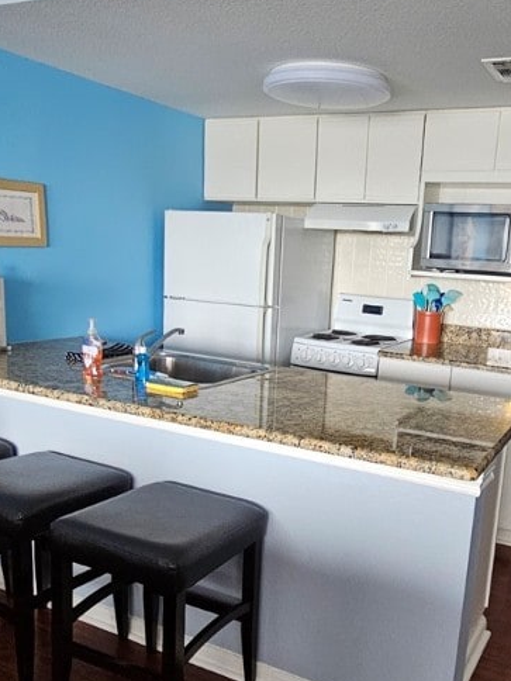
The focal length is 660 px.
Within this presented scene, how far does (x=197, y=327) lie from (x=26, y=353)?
4.13 feet

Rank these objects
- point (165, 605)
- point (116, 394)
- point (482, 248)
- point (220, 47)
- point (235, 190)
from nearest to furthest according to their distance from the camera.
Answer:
1. point (165, 605)
2. point (116, 394)
3. point (220, 47)
4. point (482, 248)
5. point (235, 190)

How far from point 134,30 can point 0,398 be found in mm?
1475

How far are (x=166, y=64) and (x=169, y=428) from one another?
5.73 ft

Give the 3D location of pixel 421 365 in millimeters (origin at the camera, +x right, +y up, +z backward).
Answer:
(864, -130, -3353)

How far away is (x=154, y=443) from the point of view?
7.33 feet

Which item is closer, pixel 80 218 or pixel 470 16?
pixel 470 16

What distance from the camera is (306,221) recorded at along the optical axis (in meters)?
3.95

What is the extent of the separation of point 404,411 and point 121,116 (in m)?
2.46

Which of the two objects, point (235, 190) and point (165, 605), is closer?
point (165, 605)

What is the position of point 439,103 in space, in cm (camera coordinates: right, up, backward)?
(94, 119, -339)

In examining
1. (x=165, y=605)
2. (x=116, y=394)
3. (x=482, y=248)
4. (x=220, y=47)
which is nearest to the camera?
(x=165, y=605)

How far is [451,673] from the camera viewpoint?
5.64 feet

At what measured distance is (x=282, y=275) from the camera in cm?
381

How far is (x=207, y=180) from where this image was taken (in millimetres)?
4370

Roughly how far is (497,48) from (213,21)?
1034 millimetres

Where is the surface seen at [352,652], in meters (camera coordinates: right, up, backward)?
(0.29, -0.94, -1.88)

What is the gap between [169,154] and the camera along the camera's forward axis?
405cm

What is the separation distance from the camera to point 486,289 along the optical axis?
3.81 meters

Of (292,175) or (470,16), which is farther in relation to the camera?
(292,175)

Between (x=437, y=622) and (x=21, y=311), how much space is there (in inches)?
93.0

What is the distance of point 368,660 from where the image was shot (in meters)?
1.85

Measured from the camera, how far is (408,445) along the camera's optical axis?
1677 mm
